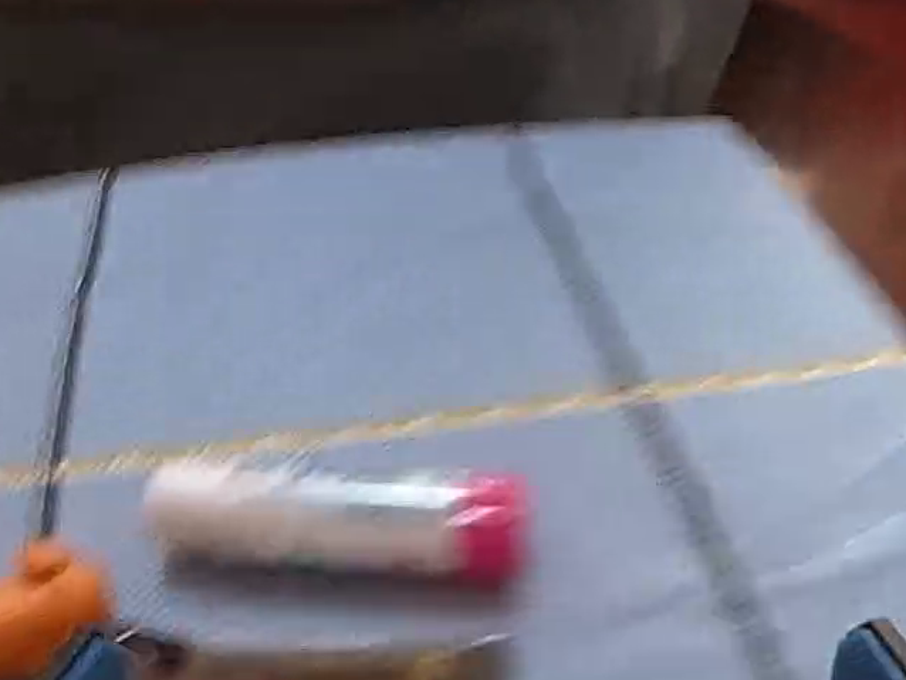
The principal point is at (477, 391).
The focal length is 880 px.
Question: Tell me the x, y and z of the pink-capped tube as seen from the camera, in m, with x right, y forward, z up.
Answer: (-0.005, 0.189, -0.031)

